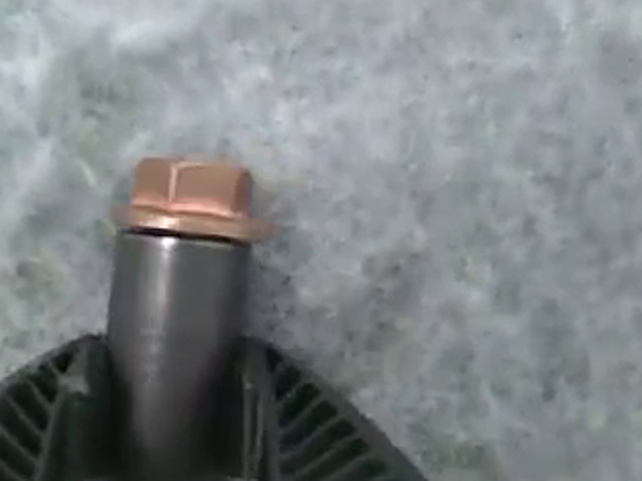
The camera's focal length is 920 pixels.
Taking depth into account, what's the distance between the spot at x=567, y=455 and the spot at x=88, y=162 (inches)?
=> 3.6 inches
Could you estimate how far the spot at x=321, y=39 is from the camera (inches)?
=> 6.1 inches
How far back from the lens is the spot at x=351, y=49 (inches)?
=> 6.2 inches
